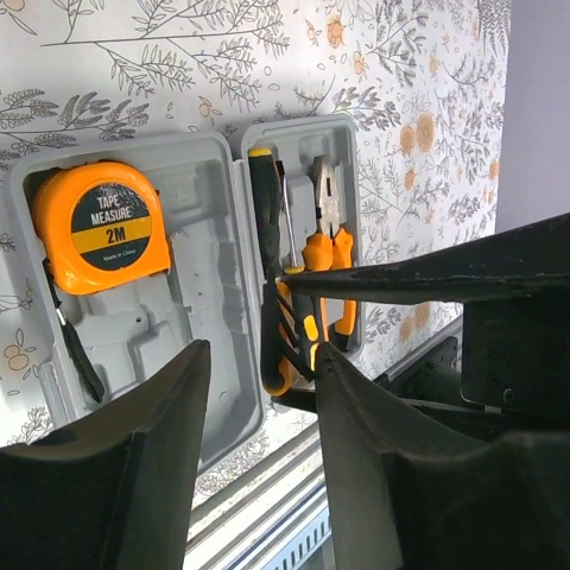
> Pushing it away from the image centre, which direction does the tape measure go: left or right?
left
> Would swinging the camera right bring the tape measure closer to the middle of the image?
no
